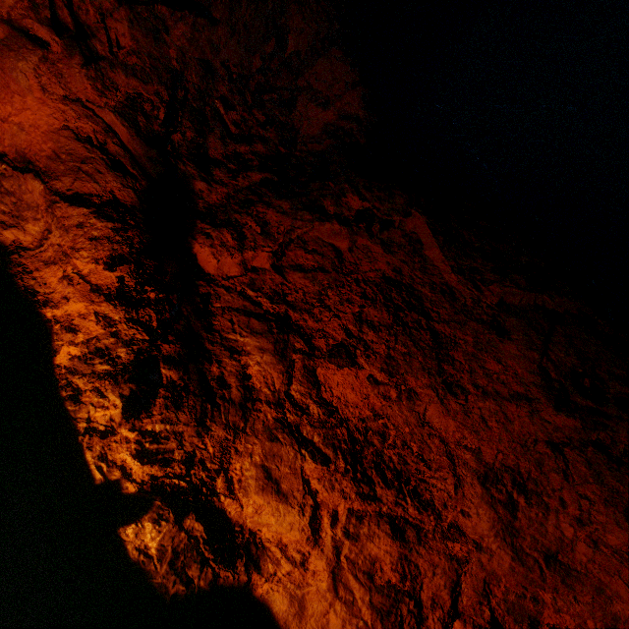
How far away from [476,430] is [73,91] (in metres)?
3.14

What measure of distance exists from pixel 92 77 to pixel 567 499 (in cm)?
362

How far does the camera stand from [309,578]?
1767mm

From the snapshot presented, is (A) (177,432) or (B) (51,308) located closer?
(A) (177,432)

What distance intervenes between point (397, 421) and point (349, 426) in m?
0.31

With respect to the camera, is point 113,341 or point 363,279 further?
point 363,279

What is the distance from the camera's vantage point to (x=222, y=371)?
2.01m

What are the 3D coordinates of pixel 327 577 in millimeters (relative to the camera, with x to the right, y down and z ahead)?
(74, 1465, 1752)

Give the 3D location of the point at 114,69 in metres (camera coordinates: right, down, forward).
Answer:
(-1.24, -1.52, 1.95)

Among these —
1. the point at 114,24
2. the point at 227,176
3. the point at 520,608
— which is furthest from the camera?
the point at 227,176

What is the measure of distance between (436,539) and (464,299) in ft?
4.91

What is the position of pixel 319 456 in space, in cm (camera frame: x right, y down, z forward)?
(3, 88, 194)

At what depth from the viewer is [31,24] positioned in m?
1.64

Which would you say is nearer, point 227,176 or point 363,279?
point 363,279

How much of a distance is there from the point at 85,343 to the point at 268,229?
1417 millimetres

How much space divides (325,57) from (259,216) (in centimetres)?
137

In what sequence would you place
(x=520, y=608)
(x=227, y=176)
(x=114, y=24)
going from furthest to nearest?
(x=227, y=176)
(x=114, y=24)
(x=520, y=608)

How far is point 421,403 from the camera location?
2018 mm

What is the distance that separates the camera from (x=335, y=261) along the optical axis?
7.55 ft

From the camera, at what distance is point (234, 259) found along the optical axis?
230 cm

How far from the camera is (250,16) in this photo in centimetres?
221

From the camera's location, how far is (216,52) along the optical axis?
2.29 meters

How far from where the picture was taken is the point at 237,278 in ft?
7.40
